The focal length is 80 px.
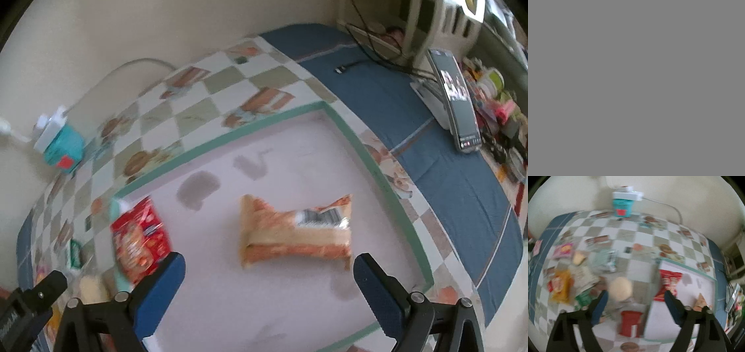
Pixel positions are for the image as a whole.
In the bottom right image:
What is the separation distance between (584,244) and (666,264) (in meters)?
0.283

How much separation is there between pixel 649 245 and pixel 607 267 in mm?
155

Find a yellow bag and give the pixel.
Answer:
[561, 286]

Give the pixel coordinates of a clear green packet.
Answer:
(605, 260)

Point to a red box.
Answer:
(631, 322)

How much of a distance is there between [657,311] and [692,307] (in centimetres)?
13.0

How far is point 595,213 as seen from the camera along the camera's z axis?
0.338 m

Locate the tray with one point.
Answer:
(715, 283)

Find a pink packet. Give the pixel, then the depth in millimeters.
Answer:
[563, 250], 199 millimeters

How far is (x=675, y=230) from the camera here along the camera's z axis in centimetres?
34.4

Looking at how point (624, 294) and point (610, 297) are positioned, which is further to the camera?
point (610, 297)

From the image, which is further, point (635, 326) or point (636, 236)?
point (636, 236)

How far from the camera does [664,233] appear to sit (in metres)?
0.321

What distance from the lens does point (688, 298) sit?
8.50 inches

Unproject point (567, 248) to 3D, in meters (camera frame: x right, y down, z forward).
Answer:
(-0.227, -0.054, 0.206)

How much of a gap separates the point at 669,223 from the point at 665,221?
20 millimetres

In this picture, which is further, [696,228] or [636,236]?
[696,228]

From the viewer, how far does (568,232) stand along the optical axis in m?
0.271

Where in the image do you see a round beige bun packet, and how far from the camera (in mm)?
[621,287], 175 mm

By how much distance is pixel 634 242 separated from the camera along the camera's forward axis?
28.0 cm

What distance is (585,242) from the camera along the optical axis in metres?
0.258

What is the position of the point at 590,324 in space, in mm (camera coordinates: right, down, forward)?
(-38, 49, 48)

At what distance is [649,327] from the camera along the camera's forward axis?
0.172m
